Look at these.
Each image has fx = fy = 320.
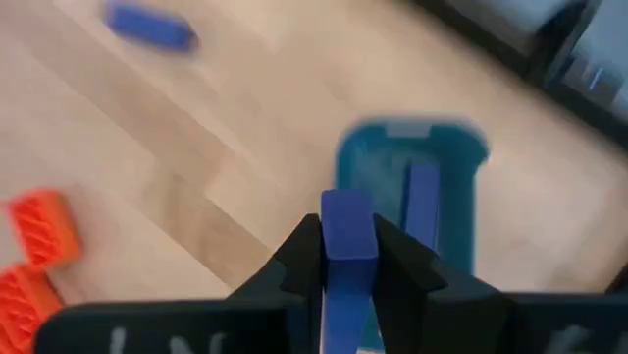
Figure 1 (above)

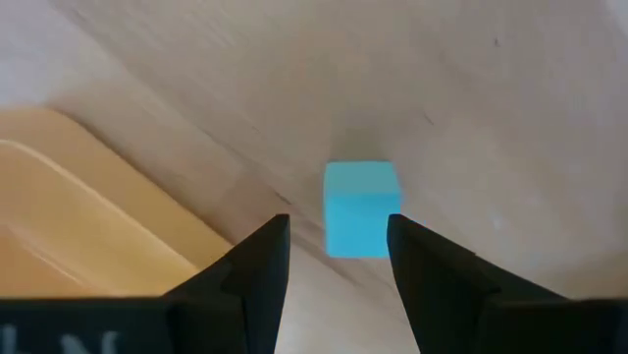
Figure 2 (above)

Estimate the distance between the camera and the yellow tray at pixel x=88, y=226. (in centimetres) 16.8
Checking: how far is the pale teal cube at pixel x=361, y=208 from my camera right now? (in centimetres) 11.6
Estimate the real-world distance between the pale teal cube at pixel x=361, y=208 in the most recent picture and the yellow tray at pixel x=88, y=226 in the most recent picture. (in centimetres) 14.8
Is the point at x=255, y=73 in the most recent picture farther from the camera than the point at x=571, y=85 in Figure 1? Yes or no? No
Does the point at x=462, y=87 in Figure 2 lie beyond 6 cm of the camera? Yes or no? Yes
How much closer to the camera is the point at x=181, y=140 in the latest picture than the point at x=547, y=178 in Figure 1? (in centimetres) 12.7
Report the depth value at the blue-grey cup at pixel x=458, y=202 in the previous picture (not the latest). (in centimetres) 25.7
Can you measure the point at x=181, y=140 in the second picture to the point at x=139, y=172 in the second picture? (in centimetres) 2.8
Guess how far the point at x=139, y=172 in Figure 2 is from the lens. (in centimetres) 15.0
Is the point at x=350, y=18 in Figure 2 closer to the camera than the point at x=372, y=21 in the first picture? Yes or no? Yes
